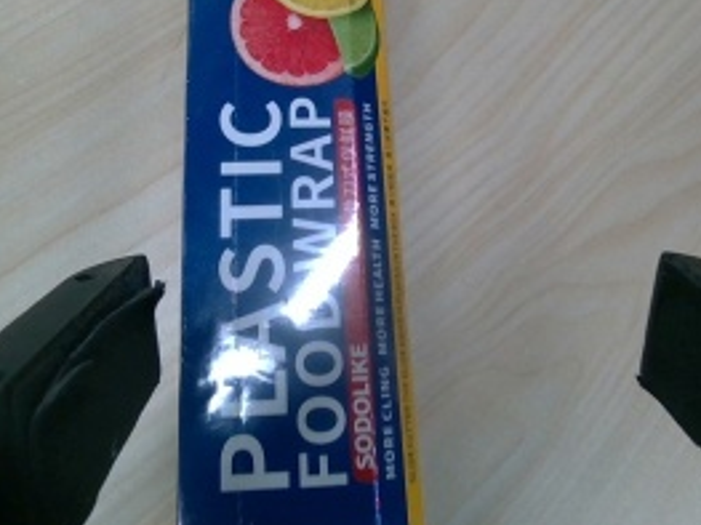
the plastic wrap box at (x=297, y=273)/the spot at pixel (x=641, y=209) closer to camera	The plastic wrap box at (x=297, y=273).
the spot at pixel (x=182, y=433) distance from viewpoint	0.11 meters.
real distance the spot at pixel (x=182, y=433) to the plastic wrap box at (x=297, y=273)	0.04 meters.
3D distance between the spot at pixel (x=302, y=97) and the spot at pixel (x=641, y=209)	0.14 meters.
